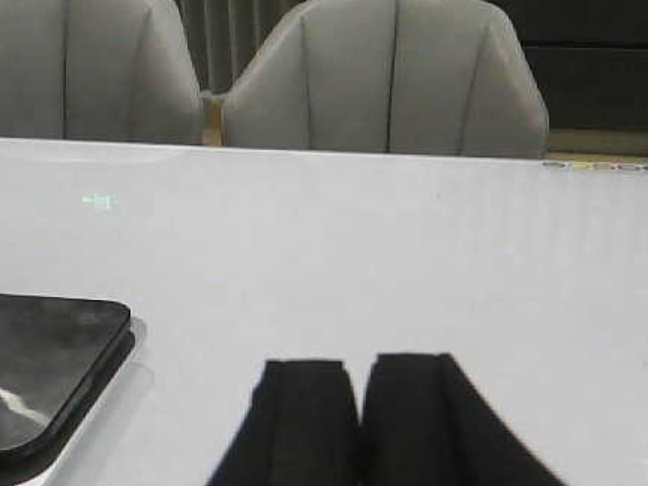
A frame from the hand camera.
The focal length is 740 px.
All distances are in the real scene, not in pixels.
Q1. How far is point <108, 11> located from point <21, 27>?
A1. Roughly 5.6 inches.

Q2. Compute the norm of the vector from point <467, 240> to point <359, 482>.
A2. Roughly 22.6 inches.

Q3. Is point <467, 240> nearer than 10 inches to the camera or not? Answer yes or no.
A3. No.

